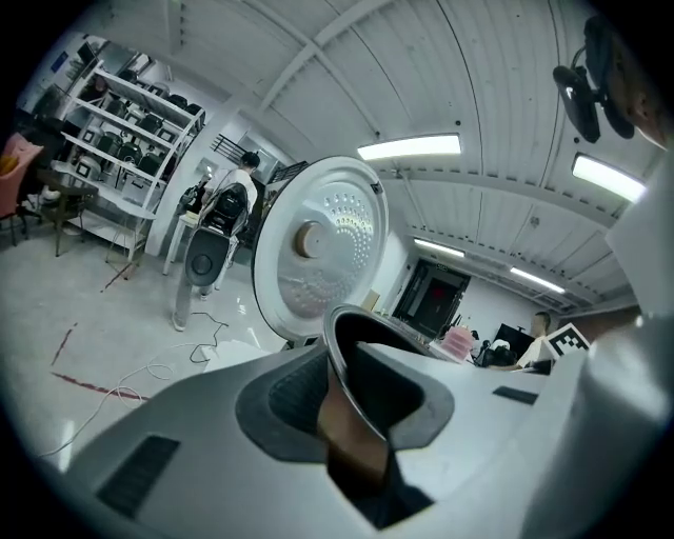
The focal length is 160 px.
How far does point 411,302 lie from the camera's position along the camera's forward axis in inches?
202.44

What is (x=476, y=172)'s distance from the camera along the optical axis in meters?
1.411

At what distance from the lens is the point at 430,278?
4942mm

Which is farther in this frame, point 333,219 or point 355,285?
point 355,285

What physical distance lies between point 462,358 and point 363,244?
6.504 ft

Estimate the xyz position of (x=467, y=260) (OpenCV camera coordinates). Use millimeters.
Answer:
(3239, -190, 3454)

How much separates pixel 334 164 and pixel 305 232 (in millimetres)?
78

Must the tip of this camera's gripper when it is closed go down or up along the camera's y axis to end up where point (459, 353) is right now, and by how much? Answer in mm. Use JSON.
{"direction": "down", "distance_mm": 892}

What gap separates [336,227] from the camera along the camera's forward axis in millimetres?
206

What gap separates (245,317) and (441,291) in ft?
17.326

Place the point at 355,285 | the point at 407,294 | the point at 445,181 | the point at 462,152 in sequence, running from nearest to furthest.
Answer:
the point at 355,285, the point at 462,152, the point at 445,181, the point at 407,294

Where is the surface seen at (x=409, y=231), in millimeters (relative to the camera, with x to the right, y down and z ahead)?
(1788, -968, 3920)

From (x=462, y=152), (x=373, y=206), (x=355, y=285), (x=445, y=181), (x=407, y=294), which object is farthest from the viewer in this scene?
(x=407, y=294)

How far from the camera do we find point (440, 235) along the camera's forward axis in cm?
339.4

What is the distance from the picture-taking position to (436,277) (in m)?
4.816

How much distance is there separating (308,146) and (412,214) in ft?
8.373

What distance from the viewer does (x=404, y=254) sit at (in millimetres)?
4265

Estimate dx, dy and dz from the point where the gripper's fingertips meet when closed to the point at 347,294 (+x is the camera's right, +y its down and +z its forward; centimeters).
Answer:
(0.4, -0.4, 18.4)

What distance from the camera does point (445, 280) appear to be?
4.613 metres

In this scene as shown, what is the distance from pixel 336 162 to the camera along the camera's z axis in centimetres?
15.0

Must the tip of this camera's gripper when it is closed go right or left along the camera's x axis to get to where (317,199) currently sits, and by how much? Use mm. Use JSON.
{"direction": "left", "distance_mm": 33}

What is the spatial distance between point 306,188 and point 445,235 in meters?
4.095

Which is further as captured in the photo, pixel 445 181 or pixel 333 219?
pixel 445 181

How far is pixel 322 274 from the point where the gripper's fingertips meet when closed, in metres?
0.122

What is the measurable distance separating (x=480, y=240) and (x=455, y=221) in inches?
29.06

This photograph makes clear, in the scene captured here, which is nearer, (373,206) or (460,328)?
(373,206)

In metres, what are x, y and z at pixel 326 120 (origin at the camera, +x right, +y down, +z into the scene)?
(-0.200, -2.133, 1.800)
